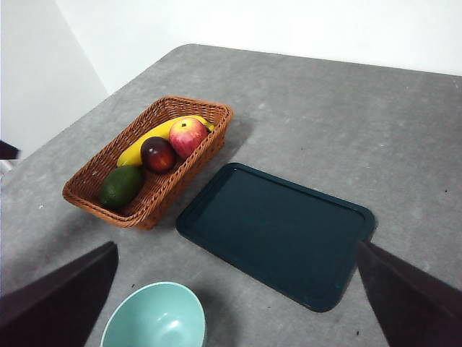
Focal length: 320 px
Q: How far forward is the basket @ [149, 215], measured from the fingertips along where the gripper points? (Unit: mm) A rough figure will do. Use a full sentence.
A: The approach depth from the fingertips to the basket @ [149, 215] is about 331 millimetres.
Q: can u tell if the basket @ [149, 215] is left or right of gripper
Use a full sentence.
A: Relative to my fingers, the basket @ [149, 215] is on my left.
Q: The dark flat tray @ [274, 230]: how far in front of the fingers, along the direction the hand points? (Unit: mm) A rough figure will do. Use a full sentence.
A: The approach-axis offset between the TCP and the dark flat tray @ [274, 230] is 311 millimetres.
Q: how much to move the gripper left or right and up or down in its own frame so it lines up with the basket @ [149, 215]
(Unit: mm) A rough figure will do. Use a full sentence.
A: In the gripper's frame, pointing the fingers straight at the basket @ [149, 215] calls for a shift of 133 millimetres left and 167 millimetres down.
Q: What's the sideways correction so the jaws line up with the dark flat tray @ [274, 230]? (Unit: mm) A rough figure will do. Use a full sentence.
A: The horizontal offset in the image from the tool tip to the dark flat tray @ [274, 230] is 56 millimetres right.
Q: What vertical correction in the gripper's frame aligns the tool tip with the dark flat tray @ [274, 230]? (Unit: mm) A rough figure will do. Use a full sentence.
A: For the arm to point straight at the dark flat tray @ [274, 230], its up/down shift in the end effector's frame is 181 millimetres down.
